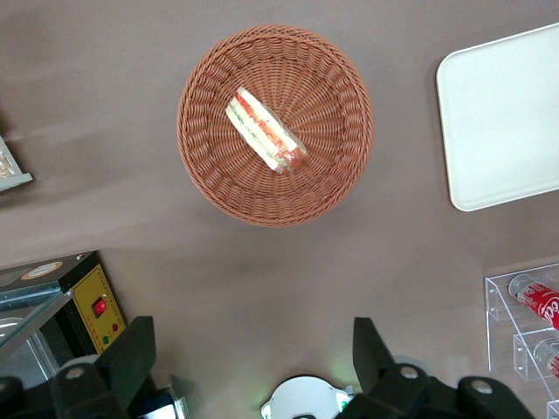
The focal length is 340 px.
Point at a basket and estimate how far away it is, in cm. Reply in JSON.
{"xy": [219, 187], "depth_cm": 54.8}
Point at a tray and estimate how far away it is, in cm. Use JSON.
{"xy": [502, 122], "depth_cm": 55.4}
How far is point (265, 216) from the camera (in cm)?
55.0
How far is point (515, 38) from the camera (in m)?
0.516
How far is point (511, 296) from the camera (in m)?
0.654
